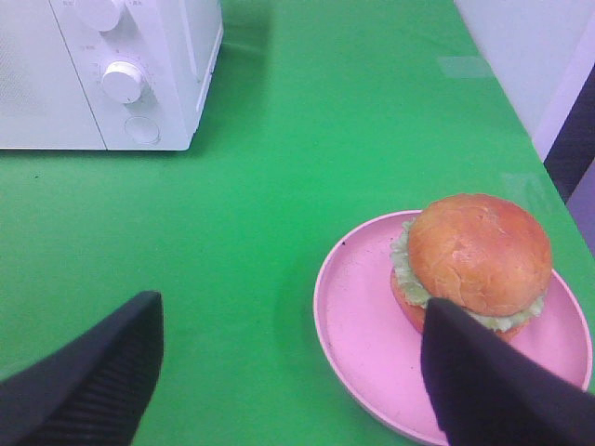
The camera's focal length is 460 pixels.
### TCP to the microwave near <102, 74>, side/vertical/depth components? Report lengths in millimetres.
179mm left, 29mm up and 367mm forward, relative to the hand.

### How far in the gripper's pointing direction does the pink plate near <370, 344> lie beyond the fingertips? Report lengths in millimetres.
Approximately 205mm.

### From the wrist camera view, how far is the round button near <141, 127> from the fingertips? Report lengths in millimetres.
Something like 425mm.

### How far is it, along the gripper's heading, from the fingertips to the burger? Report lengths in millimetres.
183mm from the fingertips.

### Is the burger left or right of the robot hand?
Easy: right.

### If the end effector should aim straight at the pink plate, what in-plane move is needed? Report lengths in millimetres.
62mm right and 164mm down in the gripper's own frame.

